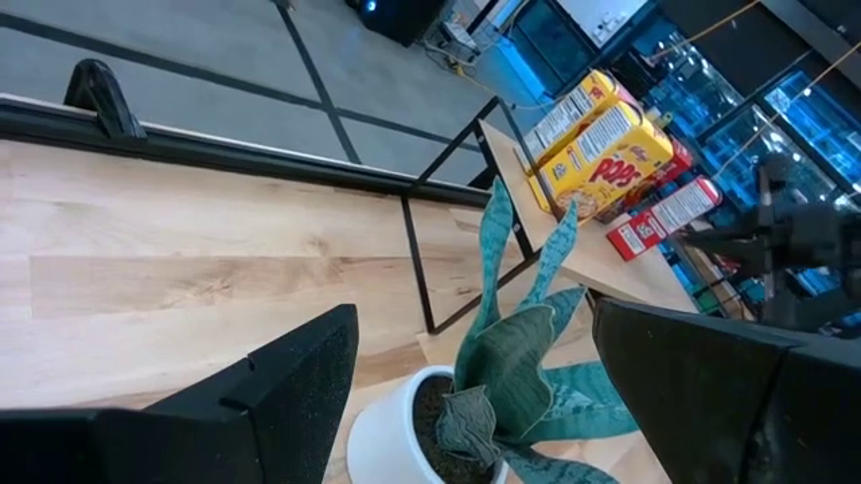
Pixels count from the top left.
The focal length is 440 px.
Along the gripper's pointing direction, how far is the fingertip plane from the plant near (505, 363)?
A. 49 millimeters
B. 98 millimeters
B
Up or down, in the image from the gripper's camera, to point the fingers at the plant near (505, 363)?
A. down
B. up
A
Lateral offset direction of the plant near (505, 363) relative to the TCP: left or right?
A. right
B. left
A
